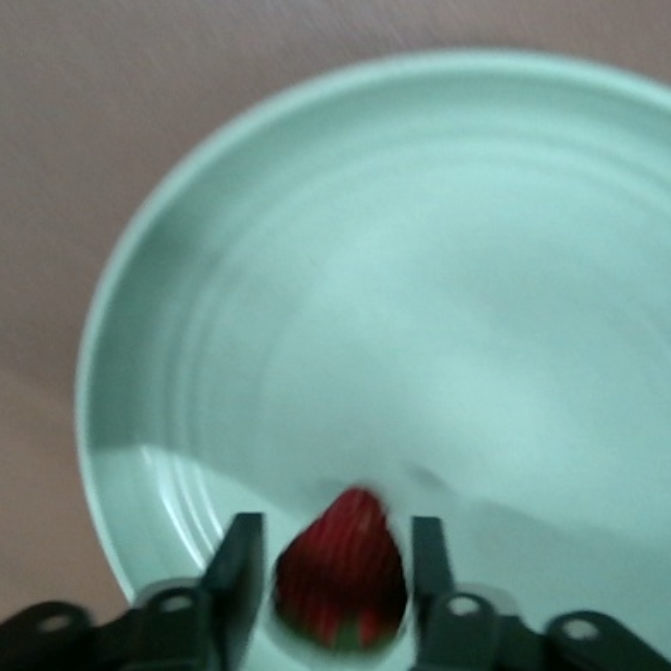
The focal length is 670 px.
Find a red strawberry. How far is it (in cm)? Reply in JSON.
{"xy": [339, 593], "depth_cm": 13.5}
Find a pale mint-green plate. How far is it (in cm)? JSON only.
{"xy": [521, 293], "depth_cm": 16.0}
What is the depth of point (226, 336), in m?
0.177
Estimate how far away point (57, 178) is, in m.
0.185
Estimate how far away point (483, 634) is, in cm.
11.0
